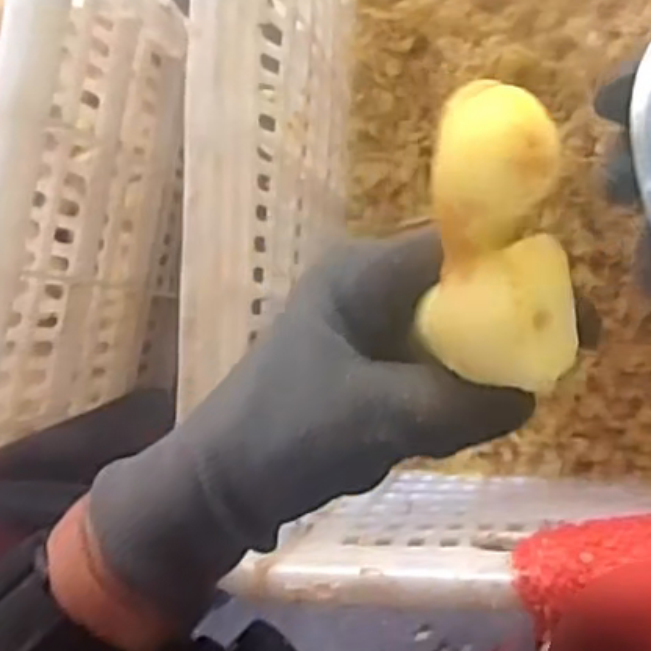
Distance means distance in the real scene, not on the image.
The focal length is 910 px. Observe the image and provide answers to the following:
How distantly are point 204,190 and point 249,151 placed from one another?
40 mm

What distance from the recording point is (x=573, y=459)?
65.1 cm

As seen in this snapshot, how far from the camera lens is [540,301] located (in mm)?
209

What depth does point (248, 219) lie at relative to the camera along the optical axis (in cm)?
47.0

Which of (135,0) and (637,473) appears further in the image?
(637,473)

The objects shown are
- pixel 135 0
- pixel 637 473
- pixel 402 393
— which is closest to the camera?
pixel 402 393

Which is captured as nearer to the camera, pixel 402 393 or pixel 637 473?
pixel 402 393

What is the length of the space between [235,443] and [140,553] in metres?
0.039

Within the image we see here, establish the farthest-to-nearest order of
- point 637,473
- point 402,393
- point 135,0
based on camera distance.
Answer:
1. point 637,473
2. point 135,0
3. point 402,393

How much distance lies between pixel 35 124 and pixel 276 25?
0.133 meters

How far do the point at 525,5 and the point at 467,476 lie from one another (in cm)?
34.2

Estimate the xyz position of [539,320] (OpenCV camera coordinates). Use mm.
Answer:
(50, -1, 210)

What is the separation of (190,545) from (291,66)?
1.064ft

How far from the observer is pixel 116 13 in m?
0.566

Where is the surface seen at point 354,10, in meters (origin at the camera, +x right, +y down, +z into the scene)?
(0.022, -0.244, 0.687)

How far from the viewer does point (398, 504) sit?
1.907 feet

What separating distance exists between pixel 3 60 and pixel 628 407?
44.8 centimetres

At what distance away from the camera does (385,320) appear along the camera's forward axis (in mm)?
251

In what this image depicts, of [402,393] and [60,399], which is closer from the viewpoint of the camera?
[402,393]

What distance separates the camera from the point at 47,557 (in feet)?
0.911

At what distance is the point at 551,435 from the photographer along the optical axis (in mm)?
655

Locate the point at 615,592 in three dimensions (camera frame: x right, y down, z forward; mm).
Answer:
(126, 115, 390)

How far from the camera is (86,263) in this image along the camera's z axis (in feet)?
1.899
